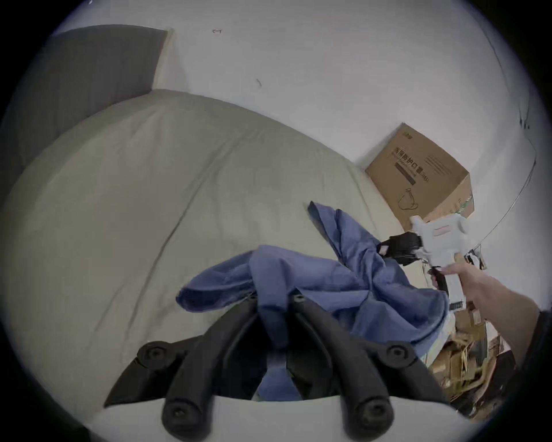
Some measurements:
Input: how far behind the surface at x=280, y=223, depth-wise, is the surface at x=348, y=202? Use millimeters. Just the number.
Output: 206
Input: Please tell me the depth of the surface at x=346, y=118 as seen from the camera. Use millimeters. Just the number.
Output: 806
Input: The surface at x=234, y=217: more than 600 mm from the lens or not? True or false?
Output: false
